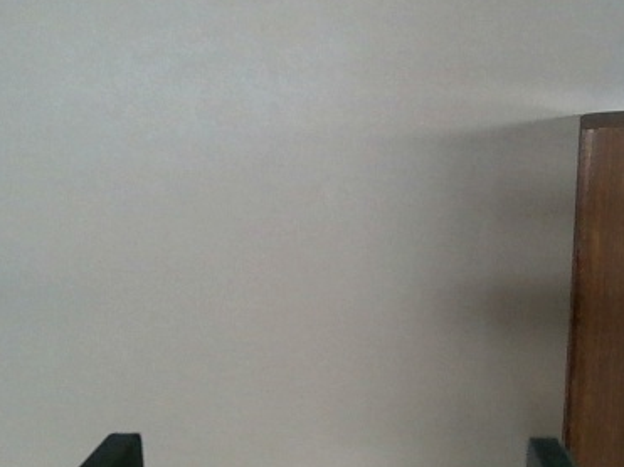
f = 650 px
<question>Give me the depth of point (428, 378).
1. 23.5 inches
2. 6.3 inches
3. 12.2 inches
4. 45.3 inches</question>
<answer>1.</answer>
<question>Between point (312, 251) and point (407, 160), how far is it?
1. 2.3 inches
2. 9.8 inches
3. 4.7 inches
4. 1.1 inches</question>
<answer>3.</answer>
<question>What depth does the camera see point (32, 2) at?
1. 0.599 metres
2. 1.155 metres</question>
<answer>1.</answer>
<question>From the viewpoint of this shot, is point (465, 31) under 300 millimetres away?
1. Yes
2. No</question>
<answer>2.</answer>
